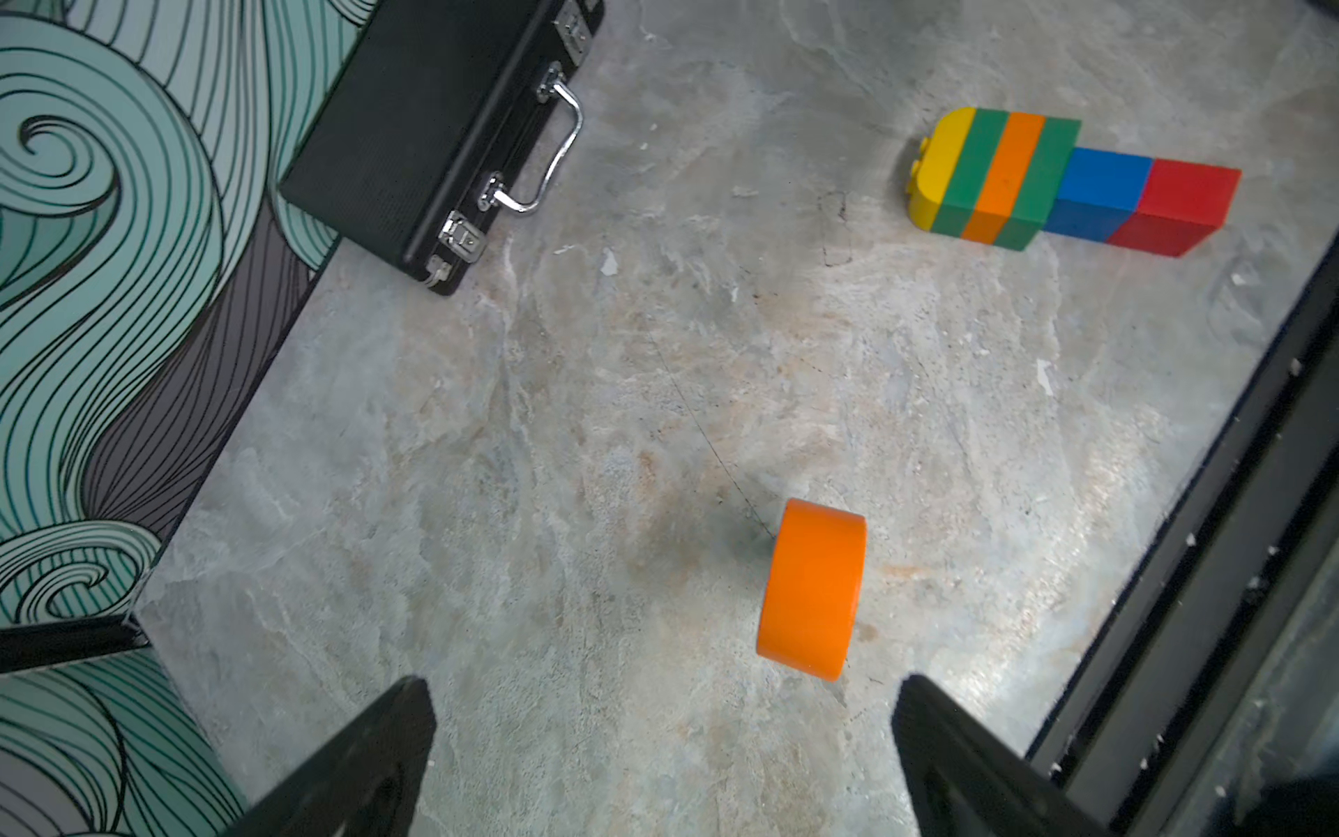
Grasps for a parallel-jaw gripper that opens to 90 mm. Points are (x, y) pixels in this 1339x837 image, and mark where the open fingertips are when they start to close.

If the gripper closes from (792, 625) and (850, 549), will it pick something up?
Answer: No

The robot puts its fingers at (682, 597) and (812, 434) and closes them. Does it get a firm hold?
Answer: No

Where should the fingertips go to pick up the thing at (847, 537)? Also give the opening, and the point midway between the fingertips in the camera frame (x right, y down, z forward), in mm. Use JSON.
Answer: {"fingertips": [[749, 561], [882, 603]], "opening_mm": 54, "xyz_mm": [63, 60, 198]}

